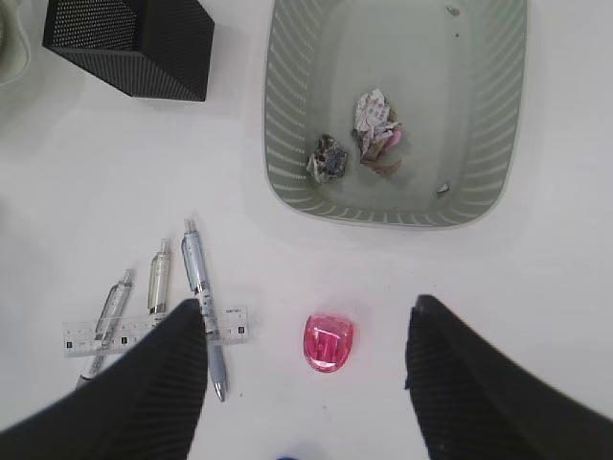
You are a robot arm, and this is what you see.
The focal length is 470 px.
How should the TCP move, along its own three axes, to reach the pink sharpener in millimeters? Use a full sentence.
Move the gripper 22 mm to the right, 160 mm down and 188 mm forward.
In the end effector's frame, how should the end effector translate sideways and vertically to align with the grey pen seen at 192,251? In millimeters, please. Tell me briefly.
Shift 88 mm to the left and 118 mm down.
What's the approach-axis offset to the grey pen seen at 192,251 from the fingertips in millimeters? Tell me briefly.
Estimated 246 mm.
